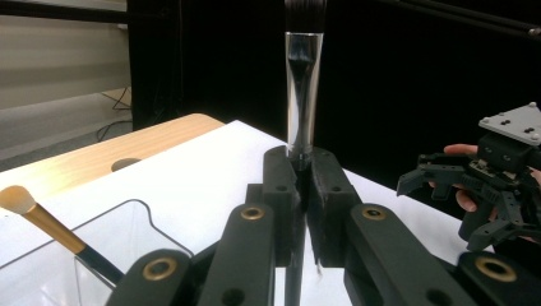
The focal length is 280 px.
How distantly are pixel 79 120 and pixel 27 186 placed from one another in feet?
5.352

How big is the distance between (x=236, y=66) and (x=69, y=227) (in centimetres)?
108.8

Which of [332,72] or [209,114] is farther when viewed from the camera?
[209,114]

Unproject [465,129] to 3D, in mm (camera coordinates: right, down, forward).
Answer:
(666, -81, 944)

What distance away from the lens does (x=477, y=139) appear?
3.073ft

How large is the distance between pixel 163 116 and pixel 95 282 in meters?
1.404

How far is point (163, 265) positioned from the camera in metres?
0.057

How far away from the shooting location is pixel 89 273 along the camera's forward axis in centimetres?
16.4

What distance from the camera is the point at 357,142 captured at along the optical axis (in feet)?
3.679

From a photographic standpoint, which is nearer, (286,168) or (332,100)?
(286,168)

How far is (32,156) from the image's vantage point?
1.366m

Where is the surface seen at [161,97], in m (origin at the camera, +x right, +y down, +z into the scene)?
(-0.553, -0.280, 1.393)

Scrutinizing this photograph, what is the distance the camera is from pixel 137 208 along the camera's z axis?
19.1 centimetres

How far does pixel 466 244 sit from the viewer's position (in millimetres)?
412

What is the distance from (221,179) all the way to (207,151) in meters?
0.079

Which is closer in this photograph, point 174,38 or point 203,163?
point 203,163

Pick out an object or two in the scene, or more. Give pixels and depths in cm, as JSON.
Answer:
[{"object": "silver ferrule", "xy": [300, 89], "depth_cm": 8.0}]

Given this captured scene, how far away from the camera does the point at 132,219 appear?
0.193 metres
